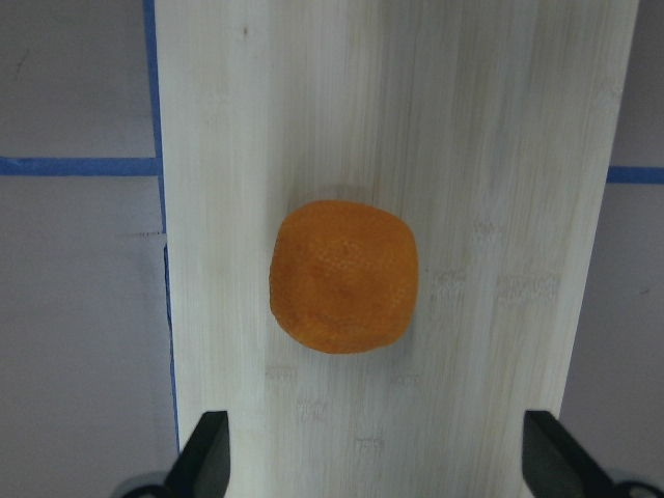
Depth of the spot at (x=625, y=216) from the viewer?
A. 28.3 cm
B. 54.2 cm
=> A
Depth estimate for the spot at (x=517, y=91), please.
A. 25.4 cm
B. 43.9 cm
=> A
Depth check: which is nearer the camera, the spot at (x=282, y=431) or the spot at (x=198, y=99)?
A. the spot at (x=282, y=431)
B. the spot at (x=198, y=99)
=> B
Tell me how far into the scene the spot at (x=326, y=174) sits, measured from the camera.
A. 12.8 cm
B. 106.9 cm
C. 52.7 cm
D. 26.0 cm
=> D
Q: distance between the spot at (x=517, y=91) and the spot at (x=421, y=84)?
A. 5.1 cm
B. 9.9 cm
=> A
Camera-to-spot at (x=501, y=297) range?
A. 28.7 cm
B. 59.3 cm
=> A
